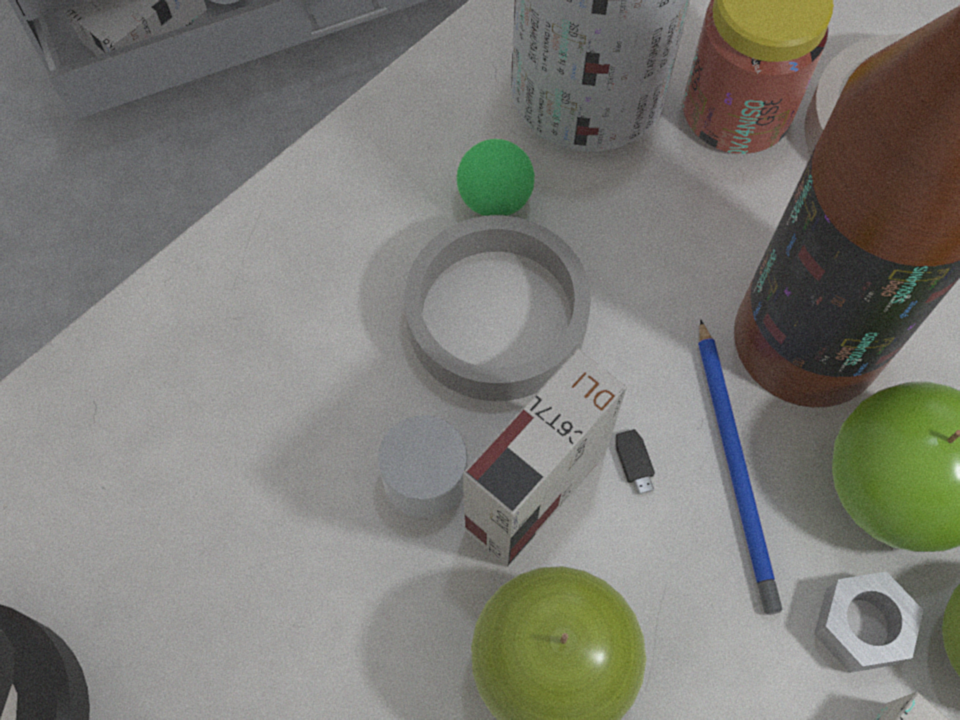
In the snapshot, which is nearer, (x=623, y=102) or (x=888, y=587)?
(x=888, y=587)

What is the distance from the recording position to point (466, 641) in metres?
0.530

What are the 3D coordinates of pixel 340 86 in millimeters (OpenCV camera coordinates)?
(-214, -419, 1789)

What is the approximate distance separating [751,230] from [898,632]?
21.7cm

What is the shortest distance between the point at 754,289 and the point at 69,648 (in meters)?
0.353

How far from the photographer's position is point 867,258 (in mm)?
443

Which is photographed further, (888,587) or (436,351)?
(436,351)

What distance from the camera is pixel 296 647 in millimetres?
529

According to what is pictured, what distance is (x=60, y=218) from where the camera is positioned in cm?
169.7

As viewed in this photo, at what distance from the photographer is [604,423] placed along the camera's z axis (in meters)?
0.497

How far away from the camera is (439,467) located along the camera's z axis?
531 millimetres

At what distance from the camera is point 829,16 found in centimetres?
55.3

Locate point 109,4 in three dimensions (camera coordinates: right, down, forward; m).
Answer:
(-0.514, -0.493, 1.618)

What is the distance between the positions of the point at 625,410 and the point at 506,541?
4.22 inches

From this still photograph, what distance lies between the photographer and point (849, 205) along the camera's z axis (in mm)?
428

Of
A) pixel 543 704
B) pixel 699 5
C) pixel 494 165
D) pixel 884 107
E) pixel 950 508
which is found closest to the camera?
pixel 884 107

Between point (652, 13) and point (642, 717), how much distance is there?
0.316 metres
